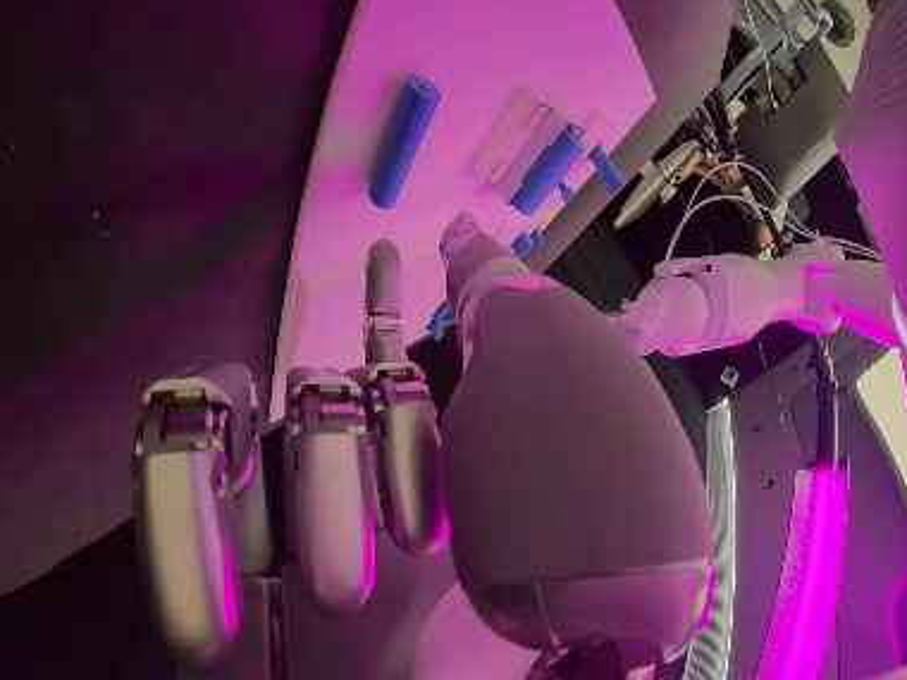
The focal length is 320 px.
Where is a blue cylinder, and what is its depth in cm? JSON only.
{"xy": [418, 96], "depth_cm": 10.4}
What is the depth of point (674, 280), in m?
0.37
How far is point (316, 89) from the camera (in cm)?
9.5
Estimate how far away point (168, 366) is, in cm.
14.2
